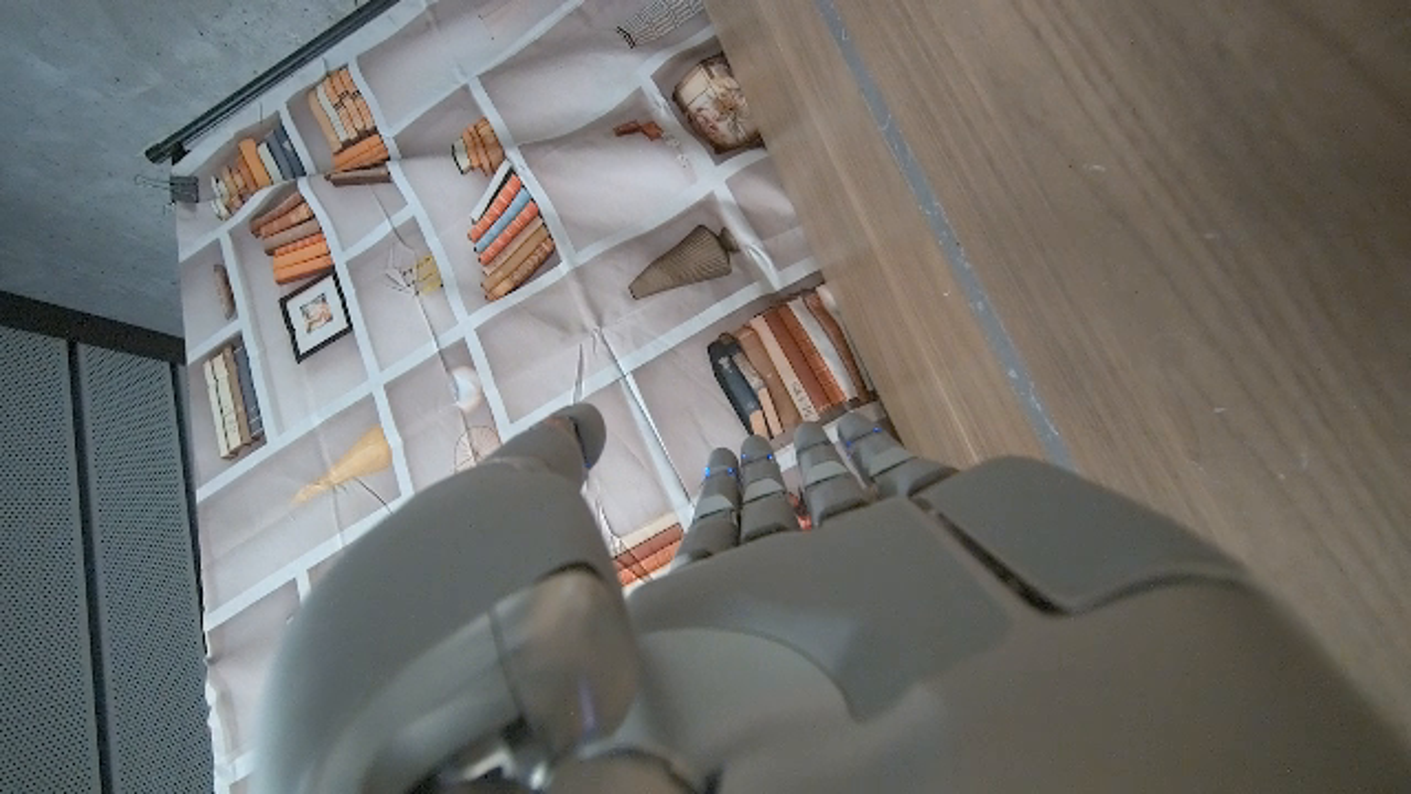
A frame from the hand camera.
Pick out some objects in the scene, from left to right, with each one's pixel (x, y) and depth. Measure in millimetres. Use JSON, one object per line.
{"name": "grey perforated metal panel", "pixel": [146, 601], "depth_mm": 1036}
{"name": "black metal rod", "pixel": [173, 148], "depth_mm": 846}
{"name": "bookshelf print fabric backdrop", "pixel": [453, 228], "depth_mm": 668}

